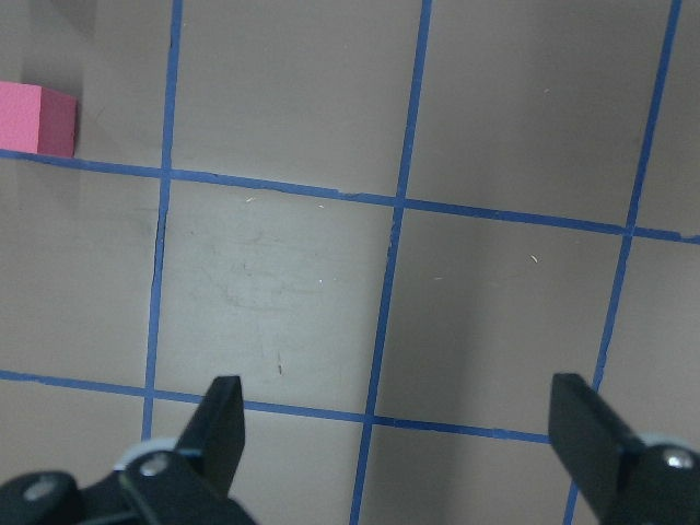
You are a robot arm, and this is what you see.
Query: Is the gap between the camera and point (335, 93) smaller than 0.77m?
A: Yes
B: No
Result: A: Yes
Query: Estimate depth: point (212, 327).
A: 0.749m
B: 0.526m
Result: B: 0.526m
Query: Estimate how far point (501, 386) lies from point (244, 243) in the physical scene.
A: 0.588m
B: 0.311m
Result: B: 0.311m
Query: Camera distance of point (244, 243)?
A: 0.982m
B: 0.519m
C: 0.274m
Result: B: 0.519m
Query: Give the depth of point (657, 428) relative to the camera.
A: 0.547m
B: 1.196m
C: 0.250m
Result: A: 0.547m
